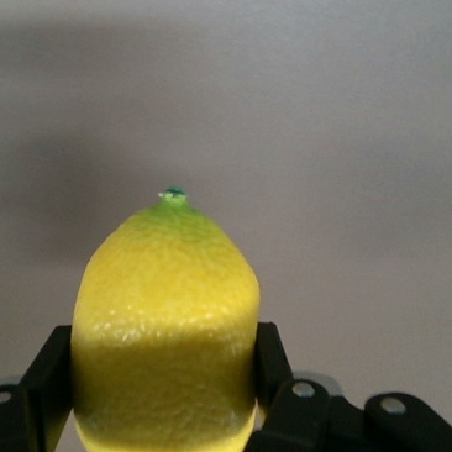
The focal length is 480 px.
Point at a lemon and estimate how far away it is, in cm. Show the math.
Location: (167, 303)
Edge pixels: (73, 325), (256, 325)
Apparent size = 256 − 73 = 183 px
Actual size ≈ 5.1 cm
Depth = focal length × actual size / apparent size = 480 × 5.1 / 183 = 13.4 cm
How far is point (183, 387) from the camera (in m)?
0.12
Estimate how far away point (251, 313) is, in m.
0.14
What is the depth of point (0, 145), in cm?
30.6
